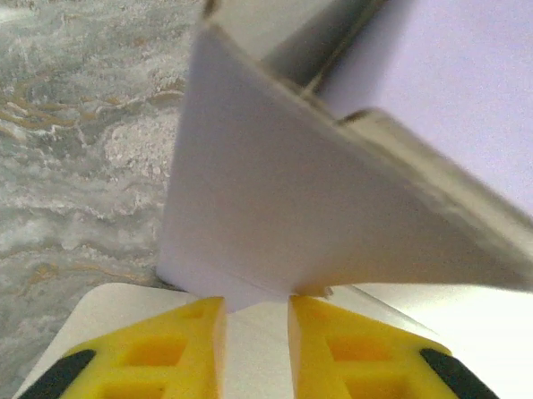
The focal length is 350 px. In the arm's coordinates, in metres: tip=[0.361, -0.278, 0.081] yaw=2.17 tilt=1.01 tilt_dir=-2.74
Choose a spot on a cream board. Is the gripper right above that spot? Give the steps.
Cream board: pixel (257, 372)
Going straight down, the gripper lands at: (211, 343)
Offset right in the picture ≈ 0.020 m
Offset up in the picture ≈ -0.010 m
Picture right, in the arm's axes = (cos(yaw), sin(yaw)) = (cos(2.17), sin(2.17)) = (-0.564, 0.826)
Picture up, in the arm's axes = (-sin(yaw), cos(yaw)) = (-0.826, -0.564)
Move = offset right × picture right + offset up × picture up = 0.020 × (-0.564, 0.826) + (-0.010) × (-0.826, -0.564) = (-0.003, 0.022) m
Target = tip + move = (0.361, -0.278) + (-0.003, 0.022) = (0.358, -0.256) m
Distance to move = √((-0.003)² + 0.022²) = 0.022 m
Lined up (within 0.02 m)? 0.022 ≥ 0.02, so no
